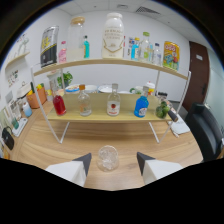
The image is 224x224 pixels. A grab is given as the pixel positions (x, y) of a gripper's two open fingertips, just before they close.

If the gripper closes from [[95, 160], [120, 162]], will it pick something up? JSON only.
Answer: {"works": true}

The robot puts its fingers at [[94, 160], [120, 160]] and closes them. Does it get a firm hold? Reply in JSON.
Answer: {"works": true}

